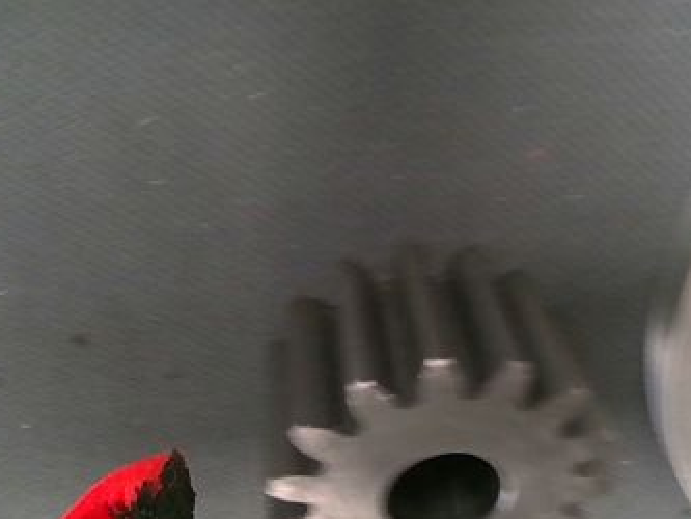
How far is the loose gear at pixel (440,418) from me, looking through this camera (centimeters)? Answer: Roughly 8.8 centimeters
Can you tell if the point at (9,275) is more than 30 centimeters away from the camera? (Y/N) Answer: N
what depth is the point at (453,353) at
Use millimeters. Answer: Roughly 88 millimeters
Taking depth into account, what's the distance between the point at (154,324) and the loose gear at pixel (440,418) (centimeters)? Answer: Roughly 4.2 centimeters
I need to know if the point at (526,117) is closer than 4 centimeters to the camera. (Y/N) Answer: N
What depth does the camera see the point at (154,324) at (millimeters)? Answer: Roughly 108 millimeters
